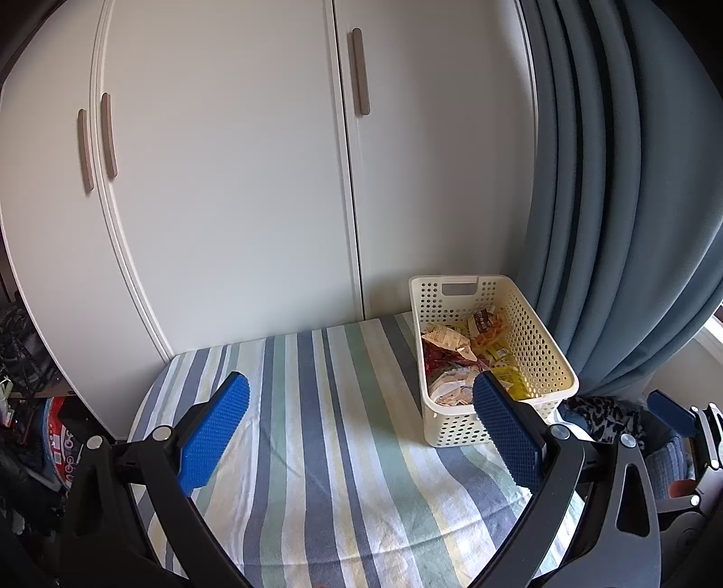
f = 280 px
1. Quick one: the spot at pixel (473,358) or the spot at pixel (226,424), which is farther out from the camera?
The spot at pixel (473,358)
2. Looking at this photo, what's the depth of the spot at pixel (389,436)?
Around 0.346 m
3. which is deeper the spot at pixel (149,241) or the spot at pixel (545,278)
The spot at pixel (545,278)
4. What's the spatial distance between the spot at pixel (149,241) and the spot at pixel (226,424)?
Around 0.490 m
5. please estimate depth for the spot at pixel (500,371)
Around 0.406 m
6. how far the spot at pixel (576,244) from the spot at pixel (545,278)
Around 0.107 m
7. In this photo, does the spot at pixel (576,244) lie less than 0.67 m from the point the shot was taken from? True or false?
True
